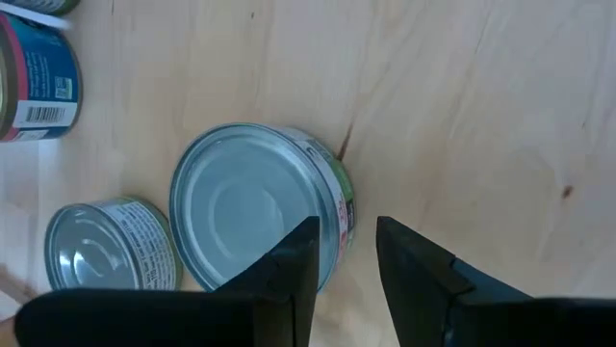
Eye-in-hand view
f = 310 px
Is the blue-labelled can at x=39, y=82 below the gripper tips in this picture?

No.

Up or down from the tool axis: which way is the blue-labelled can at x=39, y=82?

up

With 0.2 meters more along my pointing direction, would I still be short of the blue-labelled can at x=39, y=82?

No.

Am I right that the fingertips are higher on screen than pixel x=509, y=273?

Yes.

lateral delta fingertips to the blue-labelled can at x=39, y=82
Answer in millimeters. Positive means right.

-174

